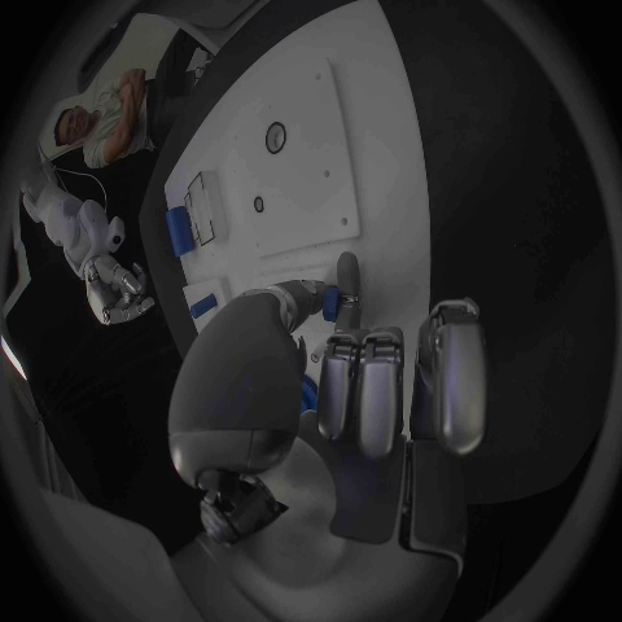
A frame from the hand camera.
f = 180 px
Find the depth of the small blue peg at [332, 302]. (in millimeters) 130 mm
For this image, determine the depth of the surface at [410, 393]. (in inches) 6.0 in
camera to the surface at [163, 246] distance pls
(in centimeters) 31.4 cm
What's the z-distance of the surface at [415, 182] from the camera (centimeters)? 9.4 cm
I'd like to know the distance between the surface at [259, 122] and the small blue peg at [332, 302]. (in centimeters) 14.2 cm
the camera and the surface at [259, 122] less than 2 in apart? no
